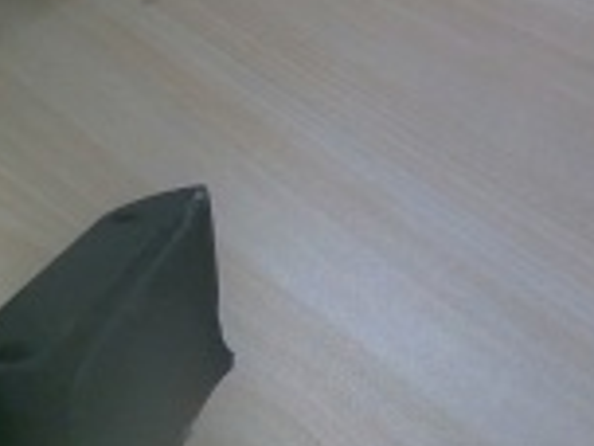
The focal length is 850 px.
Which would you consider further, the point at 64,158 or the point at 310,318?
the point at 64,158

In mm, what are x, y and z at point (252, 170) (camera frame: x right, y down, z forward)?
(-10, -14, 222)

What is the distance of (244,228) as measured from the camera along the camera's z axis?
0.214m

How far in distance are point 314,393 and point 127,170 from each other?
8.2 centimetres

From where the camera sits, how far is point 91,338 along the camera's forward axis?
0.074 meters

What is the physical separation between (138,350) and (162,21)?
0.629ft

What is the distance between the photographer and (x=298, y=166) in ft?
0.719

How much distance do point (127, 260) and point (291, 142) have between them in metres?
0.141

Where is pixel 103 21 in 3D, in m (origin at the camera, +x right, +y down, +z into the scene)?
(-0.056, -0.060, 0.264)

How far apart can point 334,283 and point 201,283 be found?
0.103 meters

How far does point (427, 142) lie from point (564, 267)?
0.049 metres

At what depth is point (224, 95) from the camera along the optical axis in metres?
0.237

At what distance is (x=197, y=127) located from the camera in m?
0.234

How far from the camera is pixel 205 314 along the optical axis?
102 millimetres

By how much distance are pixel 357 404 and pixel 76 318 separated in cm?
11.7

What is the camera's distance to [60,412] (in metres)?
0.070

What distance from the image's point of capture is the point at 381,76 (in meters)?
0.227

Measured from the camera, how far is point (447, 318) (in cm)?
18.8

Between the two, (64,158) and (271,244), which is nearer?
(271,244)

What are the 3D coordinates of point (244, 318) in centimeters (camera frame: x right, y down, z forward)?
(-1.1, 2.2, 20.1)
